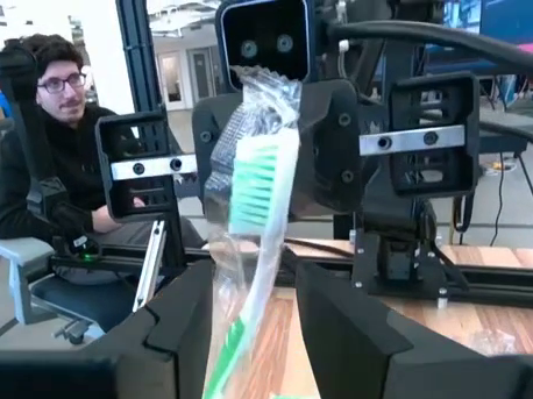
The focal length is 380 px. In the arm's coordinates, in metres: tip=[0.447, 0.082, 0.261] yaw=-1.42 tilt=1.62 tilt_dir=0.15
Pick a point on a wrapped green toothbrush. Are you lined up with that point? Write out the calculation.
Wrapped green toothbrush: pixel (256, 209)
Where the gripper would land if it went straight down: (255, 274)
Gap right in the image ≈ 0.002 m
Gap up in the image ≈ 0.003 m
Image right, in the arm's axes = (cos(yaw), sin(yaw)) = (cos(-1.42), sin(-1.42)) = (0.150, -0.989)
Image up, in the arm's axes = (-sin(yaw), cos(yaw)) = (0.989, 0.150)
Move = gap right * image right + gap up * image up = 0.002 * (0.150, -0.989) + 0.003 * (0.989, 0.150) = (0.003, -0.002) m
Target = tip + move = (0.447, 0.082) + (0.003, -0.002) = (0.450, 0.080) m
Distance to move = sqrt(0.003^2 + (-0.002)^2) = 0.004 m
Lined up (within 0.02 m)? 0.004 < 0.02, so yes
